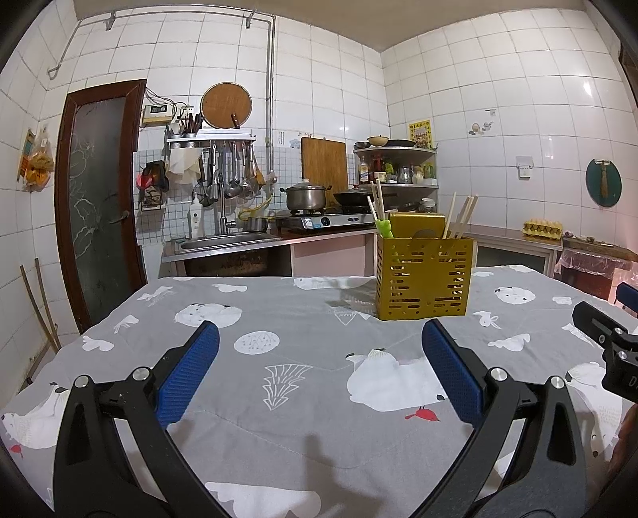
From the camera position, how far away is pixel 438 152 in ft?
6.18

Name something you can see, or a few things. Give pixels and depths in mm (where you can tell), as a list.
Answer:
- pot (305, 197): 1423 mm
- brown door (100, 199)
- sink counter (223, 243)
- grey patterned tablecloth (303, 359): 277 mm
- yellow perforated utensil holder (424, 279): 349 mm

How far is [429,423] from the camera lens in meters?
0.16

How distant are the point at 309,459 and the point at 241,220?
5.031 ft

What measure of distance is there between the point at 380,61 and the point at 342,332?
2943 mm

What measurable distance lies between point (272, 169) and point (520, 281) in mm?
1589

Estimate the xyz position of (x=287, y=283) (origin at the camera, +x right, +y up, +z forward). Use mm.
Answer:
(-68, -64, 527)

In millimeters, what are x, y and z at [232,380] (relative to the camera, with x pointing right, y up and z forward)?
(-93, -137, 230)

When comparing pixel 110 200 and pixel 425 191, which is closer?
pixel 110 200

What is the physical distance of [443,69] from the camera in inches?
61.53

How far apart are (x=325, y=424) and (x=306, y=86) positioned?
2.15 m

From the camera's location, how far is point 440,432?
0.15 meters

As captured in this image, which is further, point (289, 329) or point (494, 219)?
point (494, 219)

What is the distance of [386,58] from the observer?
2024 mm

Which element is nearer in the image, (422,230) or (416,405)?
(416,405)

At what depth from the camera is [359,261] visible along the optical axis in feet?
5.09

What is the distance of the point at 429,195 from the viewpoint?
204.3 centimetres

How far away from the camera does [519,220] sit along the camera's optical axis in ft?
4.55
